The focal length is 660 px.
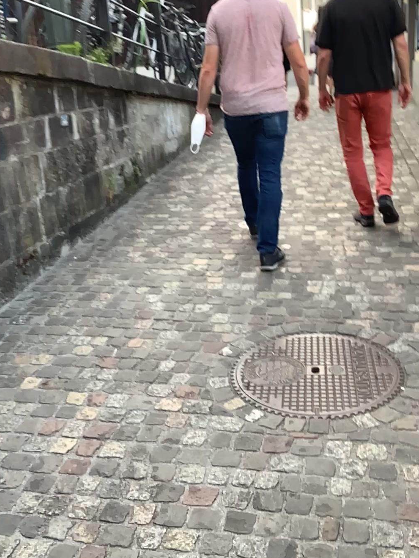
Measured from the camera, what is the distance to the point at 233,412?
2615mm

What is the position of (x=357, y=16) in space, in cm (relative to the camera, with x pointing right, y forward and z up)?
(95, 411, 169)

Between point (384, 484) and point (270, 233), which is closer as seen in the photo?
point (384, 484)

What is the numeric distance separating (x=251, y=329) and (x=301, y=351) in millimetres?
334

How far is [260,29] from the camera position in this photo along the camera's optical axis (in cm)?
369

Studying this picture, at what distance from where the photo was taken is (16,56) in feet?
12.3

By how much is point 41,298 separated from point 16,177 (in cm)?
72

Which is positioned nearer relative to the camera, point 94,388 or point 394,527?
point 394,527

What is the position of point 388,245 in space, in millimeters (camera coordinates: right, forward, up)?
(1149, 4204, 213)

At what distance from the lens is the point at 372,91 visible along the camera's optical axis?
4.31 m

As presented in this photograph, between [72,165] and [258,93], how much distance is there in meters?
1.61

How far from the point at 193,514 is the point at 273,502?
254mm

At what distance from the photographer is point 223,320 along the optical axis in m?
3.40

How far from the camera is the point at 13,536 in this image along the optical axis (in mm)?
2096

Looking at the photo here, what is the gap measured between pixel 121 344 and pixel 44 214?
141 centimetres

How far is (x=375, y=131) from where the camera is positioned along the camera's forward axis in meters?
4.35

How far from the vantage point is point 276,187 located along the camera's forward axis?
4059mm

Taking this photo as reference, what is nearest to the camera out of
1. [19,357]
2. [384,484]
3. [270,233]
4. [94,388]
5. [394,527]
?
[394,527]

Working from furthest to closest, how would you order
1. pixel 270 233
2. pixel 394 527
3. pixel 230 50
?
pixel 270 233
pixel 230 50
pixel 394 527

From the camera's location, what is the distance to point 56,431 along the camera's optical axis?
8.49ft

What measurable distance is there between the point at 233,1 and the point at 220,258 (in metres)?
1.57

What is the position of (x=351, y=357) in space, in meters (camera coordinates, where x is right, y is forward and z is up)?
(0.63, 2.94, -0.35)

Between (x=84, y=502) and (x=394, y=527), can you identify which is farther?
(x=84, y=502)
